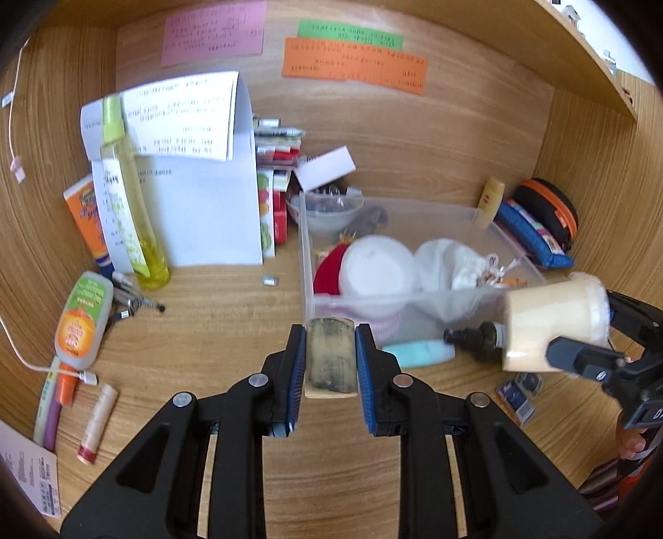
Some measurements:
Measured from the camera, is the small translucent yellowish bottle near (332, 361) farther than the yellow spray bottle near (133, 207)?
Nope
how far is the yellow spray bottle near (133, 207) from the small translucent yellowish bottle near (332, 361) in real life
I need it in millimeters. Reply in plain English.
Measured in 3D, the distance from the small translucent yellowish bottle near (332, 361) to the yellow spray bottle near (133, 207) is 232 mm.
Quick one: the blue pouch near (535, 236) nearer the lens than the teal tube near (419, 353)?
Nope
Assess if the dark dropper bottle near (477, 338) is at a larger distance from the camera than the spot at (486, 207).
Nope
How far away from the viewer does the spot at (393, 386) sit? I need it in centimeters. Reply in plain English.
The z-distance from the camera to the spot at (393, 386) is 7.4 cm.
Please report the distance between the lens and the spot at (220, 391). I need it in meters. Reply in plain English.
The range from the camera to the spot at (220, 391) is 0.173 m.
